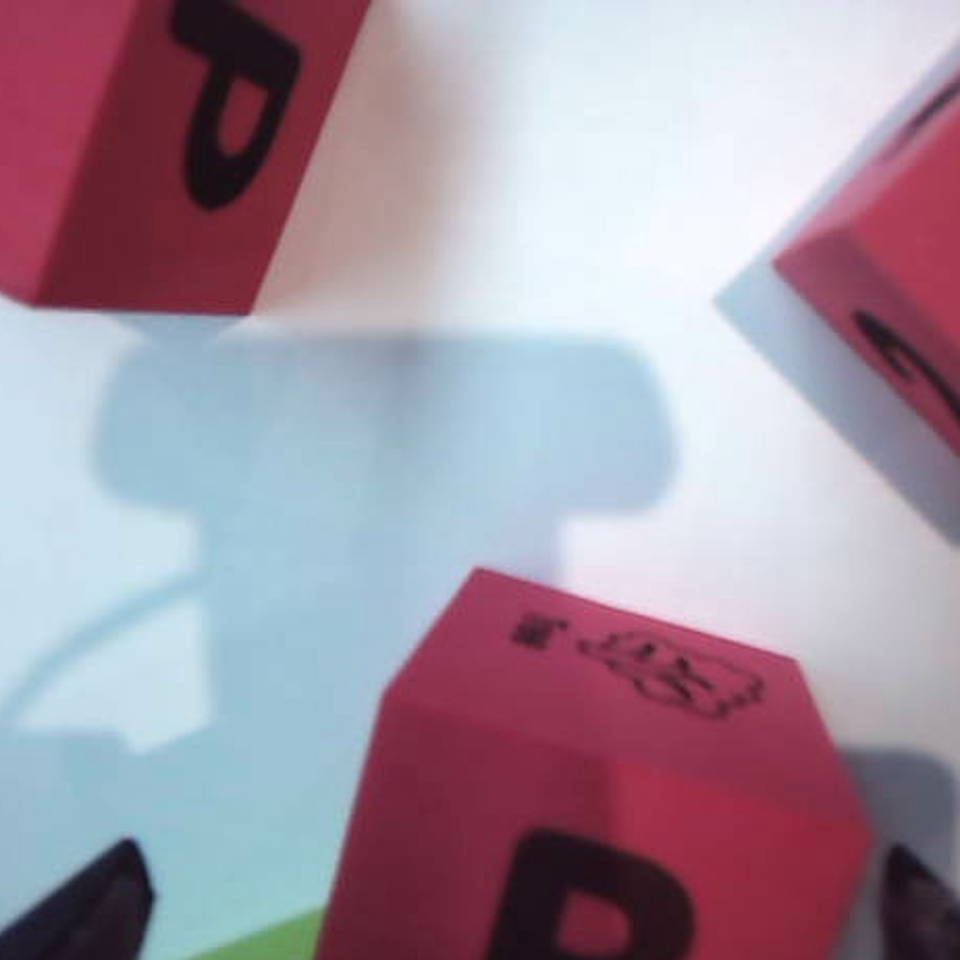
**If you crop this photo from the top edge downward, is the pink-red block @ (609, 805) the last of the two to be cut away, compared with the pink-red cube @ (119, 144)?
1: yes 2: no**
1

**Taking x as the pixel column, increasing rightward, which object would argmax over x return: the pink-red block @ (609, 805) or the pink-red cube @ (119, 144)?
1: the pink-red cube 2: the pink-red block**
2

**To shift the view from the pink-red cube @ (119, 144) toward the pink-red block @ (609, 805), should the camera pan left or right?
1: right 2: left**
1

